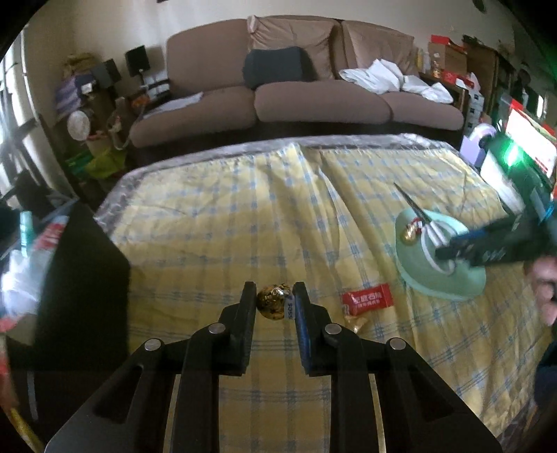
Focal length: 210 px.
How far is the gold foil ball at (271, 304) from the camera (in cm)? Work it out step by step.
Real size: about 2.1 cm
Opposite edges: (267, 318), (277, 284)
Size in pixels = sqrt((277 - 267)^2 + (318 - 284)^2) = 35 px
Distance from the camera = focal length * real size / size in pixels = 210 * 2.1 / 35 = 12.6 cm
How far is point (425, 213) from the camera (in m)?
0.240
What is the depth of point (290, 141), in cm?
43.2
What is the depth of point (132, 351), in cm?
16.3
